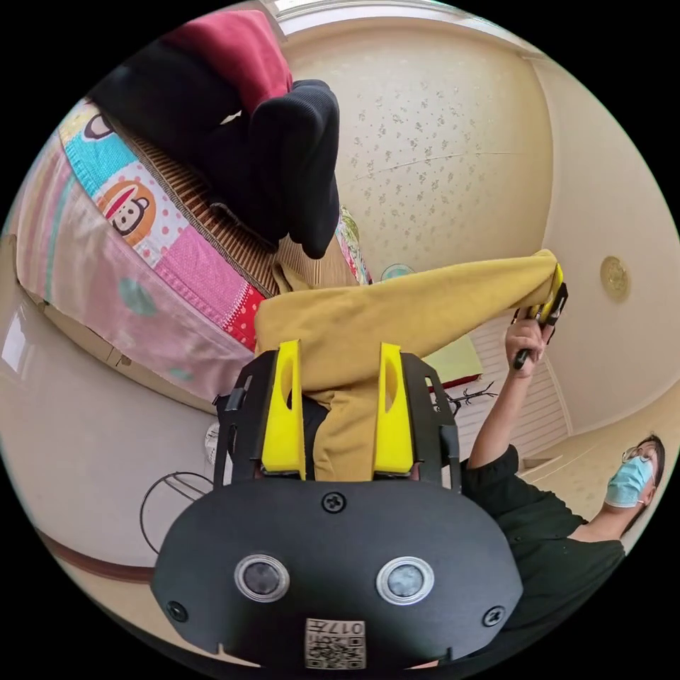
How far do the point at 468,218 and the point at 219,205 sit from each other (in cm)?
215.8

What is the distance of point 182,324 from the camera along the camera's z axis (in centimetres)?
21.4

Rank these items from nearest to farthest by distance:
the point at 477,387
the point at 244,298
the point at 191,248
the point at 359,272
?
1. the point at 191,248
2. the point at 244,298
3. the point at 359,272
4. the point at 477,387

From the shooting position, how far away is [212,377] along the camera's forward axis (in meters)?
0.34

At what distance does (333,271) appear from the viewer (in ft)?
2.47

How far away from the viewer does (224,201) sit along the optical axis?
198 mm

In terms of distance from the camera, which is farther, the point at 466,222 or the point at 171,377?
the point at 466,222

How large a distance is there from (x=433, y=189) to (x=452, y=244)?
2.052ft

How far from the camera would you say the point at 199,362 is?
0.29m

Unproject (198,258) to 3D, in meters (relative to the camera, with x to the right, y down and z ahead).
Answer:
(-0.176, -0.107, 0.189)

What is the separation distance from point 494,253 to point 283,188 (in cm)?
251.2

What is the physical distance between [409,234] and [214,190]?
189.9 cm

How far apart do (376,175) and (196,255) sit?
5.681 ft

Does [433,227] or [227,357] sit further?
[433,227]

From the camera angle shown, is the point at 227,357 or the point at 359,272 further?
the point at 359,272

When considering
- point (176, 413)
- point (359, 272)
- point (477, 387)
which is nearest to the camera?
point (176, 413)

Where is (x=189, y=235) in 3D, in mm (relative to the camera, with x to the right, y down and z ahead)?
(-185, -133, 174)

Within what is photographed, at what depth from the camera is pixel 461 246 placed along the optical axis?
1726mm

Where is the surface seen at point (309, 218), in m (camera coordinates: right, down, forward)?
(-0.047, -0.177, 0.241)

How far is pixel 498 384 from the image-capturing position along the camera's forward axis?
2193mm

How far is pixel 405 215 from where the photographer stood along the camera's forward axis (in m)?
1.54

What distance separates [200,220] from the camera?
191 millimetres

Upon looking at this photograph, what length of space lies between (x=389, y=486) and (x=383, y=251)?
2069mm
